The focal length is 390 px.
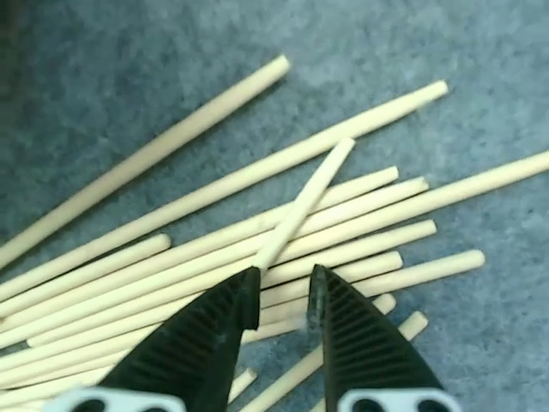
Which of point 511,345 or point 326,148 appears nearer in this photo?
point 326,148

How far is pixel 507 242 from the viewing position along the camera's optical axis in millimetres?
120

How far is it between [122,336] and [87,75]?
8.6cm

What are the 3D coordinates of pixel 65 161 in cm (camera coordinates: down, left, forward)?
(-1.4, 6.9, 12.2)

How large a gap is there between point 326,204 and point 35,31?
97 millimetres

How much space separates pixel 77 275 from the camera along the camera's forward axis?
0.428 feet

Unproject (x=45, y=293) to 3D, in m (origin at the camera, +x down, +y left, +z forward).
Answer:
(0.030, 0.082, 0.134)

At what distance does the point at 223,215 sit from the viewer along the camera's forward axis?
4.87 inches

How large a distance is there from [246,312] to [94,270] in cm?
5.6

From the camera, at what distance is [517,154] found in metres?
0.110

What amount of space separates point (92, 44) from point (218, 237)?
0.217 feet

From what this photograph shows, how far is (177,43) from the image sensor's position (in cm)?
10.7

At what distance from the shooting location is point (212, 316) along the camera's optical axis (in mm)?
101

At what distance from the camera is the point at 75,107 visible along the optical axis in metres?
0.116

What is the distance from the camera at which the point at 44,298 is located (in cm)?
13.4

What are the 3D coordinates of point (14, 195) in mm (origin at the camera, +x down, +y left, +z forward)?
(-4, 89, 127)

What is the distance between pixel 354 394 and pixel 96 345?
0.101m

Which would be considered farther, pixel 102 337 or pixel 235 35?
pixel 102 337

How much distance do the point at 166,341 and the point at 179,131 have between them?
0.056m

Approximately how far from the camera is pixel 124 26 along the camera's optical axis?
4.21 inches

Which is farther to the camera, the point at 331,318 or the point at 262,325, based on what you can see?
the point at 262,325
